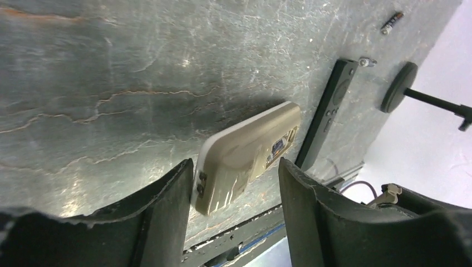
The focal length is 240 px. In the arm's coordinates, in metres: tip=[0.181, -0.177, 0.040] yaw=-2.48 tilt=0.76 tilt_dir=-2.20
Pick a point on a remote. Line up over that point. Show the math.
Remote: at (344, 68)
Spot straight below the gripper: (236, 165)
Offset right in the image ≈ 0.173 m
Offset up in the image ≈ 0.006 m
Image right, in the arm's axes = (cos(yaw), sin(yaw)) = (cos(-2.48), sin(-2.48)) = (-0.789, -0.614)
Image up, in the arm's axes = (-sin(yaw), cos(yaw)) = (0.614, -0.789)
Move = offset right * image right + offset up * image up = 0.173 * (-0.789, -0.614) + 0.006 * (0.614, -0.789) = (-0.133, -0.111) m
Goal = tip + move = (0.181, -0.177) + (-0.133, -0.111) = (0.048, -0.288) m
Distance to move = sqrt((-0.133)^2 + (-0.111)^2) = 0.173 m
Lined up already (within 0.02 m)? 0.173 >= 0.02, so no
